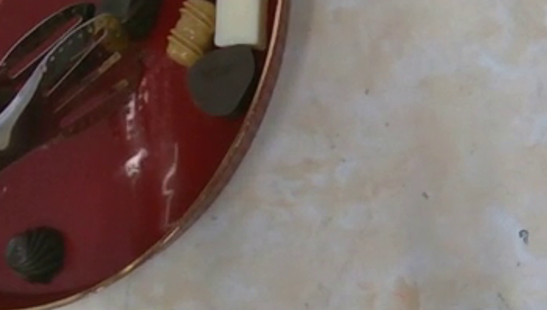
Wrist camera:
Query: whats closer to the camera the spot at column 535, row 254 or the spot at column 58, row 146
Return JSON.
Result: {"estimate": "spot at column 535, row 254"}
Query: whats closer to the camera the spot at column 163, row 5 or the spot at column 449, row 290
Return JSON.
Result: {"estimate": "spot at column 449, row 290"}
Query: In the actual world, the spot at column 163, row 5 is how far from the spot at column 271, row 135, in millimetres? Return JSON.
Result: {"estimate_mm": 89}
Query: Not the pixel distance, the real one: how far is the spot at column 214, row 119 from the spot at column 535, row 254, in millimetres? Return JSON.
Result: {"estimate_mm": 158}
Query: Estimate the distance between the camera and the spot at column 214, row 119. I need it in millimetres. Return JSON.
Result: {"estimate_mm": 328}
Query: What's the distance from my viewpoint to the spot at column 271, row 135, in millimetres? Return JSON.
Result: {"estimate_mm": 319}
